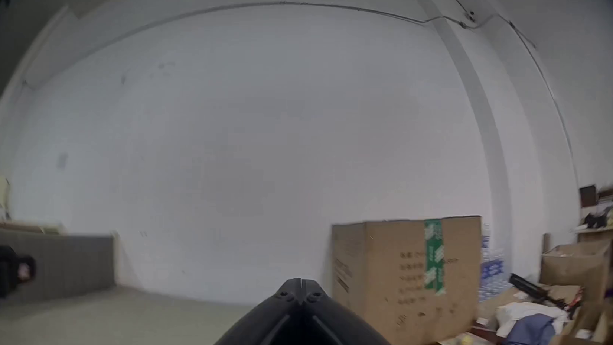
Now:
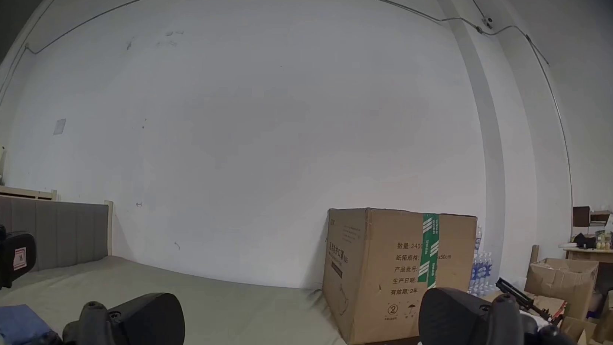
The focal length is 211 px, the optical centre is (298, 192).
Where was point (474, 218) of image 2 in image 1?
[478, 217]
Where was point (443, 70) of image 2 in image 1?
[432, 71]
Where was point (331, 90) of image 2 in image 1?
[323, 106]
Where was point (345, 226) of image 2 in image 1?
[347, 240]
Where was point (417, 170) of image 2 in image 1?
[417, 176]
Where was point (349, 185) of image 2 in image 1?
[349, 198]
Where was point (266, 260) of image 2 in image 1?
[273, 280]
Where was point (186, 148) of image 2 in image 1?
[185, 175]
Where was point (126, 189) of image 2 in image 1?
[129, 218]
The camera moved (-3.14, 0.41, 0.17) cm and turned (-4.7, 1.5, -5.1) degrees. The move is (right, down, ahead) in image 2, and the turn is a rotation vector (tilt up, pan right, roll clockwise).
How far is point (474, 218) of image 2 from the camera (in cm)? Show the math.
Match in image 1: (478, 217)
Lens distortion: too large to triangulate
Depth ~ 67.8 cm
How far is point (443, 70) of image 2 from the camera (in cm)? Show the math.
Match in image 1: (432, 71)
Lens distortion: too large to triangulate
Depth ~ 148.0 cm
